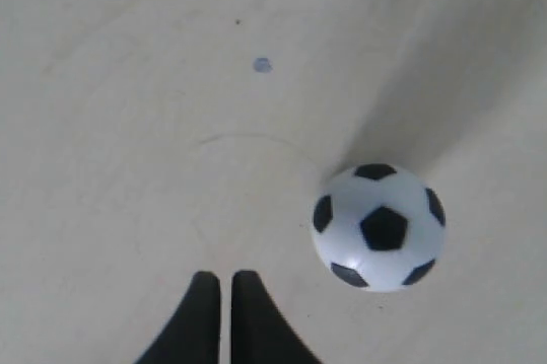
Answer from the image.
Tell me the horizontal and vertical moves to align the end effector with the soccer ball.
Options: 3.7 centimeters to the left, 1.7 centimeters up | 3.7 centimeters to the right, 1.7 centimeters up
3.7 centimeters to the right, 1.7 centimeters up
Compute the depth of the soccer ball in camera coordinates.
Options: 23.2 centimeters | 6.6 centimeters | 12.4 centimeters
12.4 centimeters
